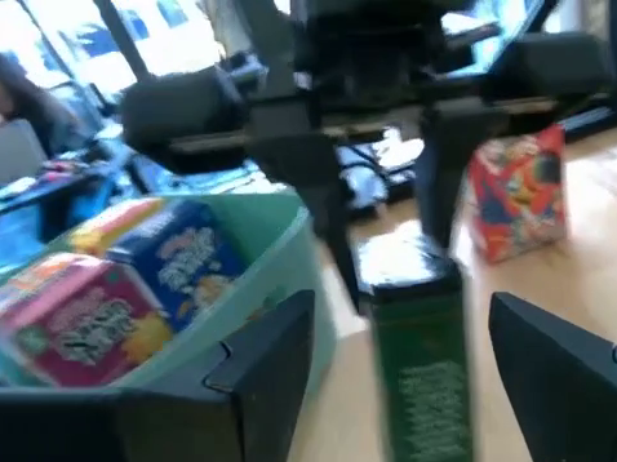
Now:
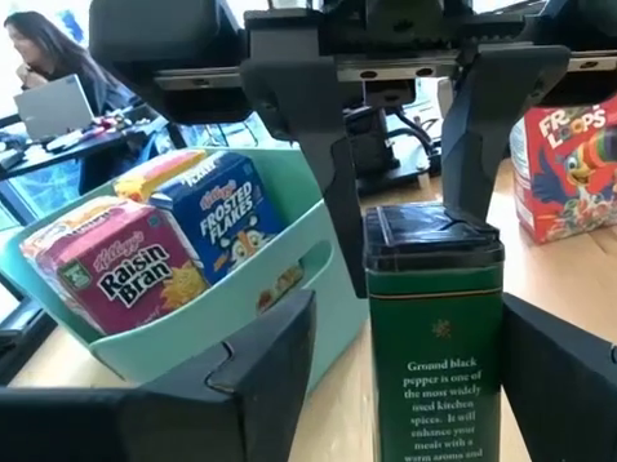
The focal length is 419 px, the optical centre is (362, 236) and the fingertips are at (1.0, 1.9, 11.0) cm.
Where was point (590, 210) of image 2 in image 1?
[535, 229]
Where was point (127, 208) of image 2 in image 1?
[84, 264]
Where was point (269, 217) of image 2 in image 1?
[230, 260]
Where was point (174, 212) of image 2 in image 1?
[135, 265]
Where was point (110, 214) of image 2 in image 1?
[67, 273]
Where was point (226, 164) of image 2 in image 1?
[184, 212]
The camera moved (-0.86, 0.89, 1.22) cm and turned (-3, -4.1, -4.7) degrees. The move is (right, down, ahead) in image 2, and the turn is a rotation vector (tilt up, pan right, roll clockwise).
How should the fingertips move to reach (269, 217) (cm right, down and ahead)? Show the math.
In image 1: (230, 260)
Lens distortion: small
With the camera's turn undone = (230, 260) rotated by (3, 4.1, 4.7) degrees = (262, 228)
Shift in y = 228 - 217 = 11 px
Pixels from centre = 228 - 236 = -8 px
Depth = (focal length * move down - pixels from centre * move ahead) / shift = (419 * 0.89 - (-8) * 1.22) / 11 = (372.91 - (-9.76)) / 11 = 382.67 / 11 = 34.8 cm
Right of the camera = (x - centre x) * depth / focal length = (269 - 362) * 34.8 / 419 = -7.7 cm
Down from the camera = (y - centre y) * depth / focal length = (217 - 236) * 34.8 / 419 = -1.6 cm
From the fingertips = (right, down, depth) - fingertips = (-7.7, -1.6, 34.8) - (1.0, 1.9, 11.0) = (-8.7, -3.5, 23.8) cm
If I closed now, would that point be between the fingertips? no
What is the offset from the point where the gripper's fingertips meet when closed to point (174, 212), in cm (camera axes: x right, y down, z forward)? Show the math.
In image 1: (135, 265)
Lens distortion: small
With the camera's turn undone = (135, 265) rotated by (3, 4.1, 4.7) degrees = (172, 226)
Shift in y = 226 - 212 = 14 px
Pixels from centre = 226 - 236 = -10 px
Depth = (focal length * move down - pixels from centre * move ahead) / shift = (419 * 0.89 - (-10) * 1.22) / 14 = (372.91 - (-12.2)) / 14 = 385.11 / 14 = 27.5 cm
Right of the camera = (x - centre x) * depth / focal length = (174 - 362) * 27.5 / 419 = -12.3 cm
Down from the camera = (y - centre y) * depth / focal length = (212 - 236) * 27.5 / 419 = -1.6 cm
From the fingertips = (right, down, depth) - fingertips = (-12.3, -1.6, 27.5) - (1.0, 1.9, 11.0) = (-13.3, -3.5, 16.5) cm
If I closed now, would that point be between the fingertips? no
